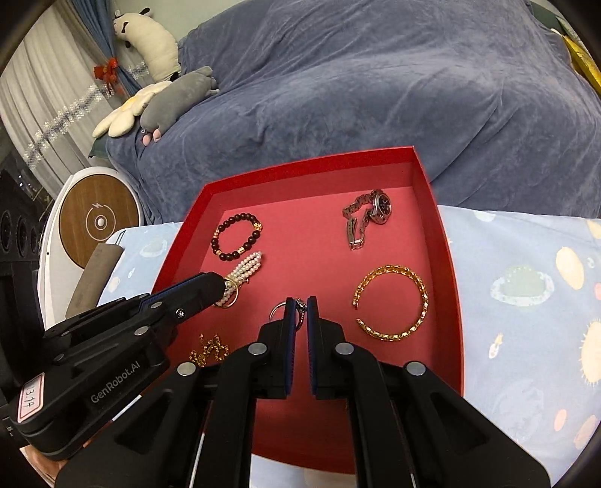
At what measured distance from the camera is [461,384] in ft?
0.243

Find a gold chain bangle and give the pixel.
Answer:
(394,300)

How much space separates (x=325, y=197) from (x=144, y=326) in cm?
21.4

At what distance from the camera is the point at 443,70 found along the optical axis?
394 mm

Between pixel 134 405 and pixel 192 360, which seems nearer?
pixel 134 405

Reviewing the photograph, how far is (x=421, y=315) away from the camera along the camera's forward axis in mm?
139

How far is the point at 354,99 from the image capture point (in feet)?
1.595

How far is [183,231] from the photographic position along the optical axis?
22.8cm

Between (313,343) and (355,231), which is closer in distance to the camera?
(313,343)

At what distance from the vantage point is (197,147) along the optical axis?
703 millimetres

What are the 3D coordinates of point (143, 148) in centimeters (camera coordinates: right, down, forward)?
(-74.6, -45.1, 84.3)

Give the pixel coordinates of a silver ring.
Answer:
(278, 310)

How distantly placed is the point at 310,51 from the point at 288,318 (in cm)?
97.1

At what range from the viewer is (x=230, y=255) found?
238 mm

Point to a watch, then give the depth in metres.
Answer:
[368,214], 0.208 metres

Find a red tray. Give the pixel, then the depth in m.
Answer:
(400, 247), 0.184 m

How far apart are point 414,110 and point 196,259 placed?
1.835ft

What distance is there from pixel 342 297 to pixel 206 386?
0.433ft

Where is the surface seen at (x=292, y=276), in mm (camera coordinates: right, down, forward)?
(-8, 29, 206)

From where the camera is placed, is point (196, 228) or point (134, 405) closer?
point (134, 405)

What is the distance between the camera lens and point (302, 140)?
0.597m
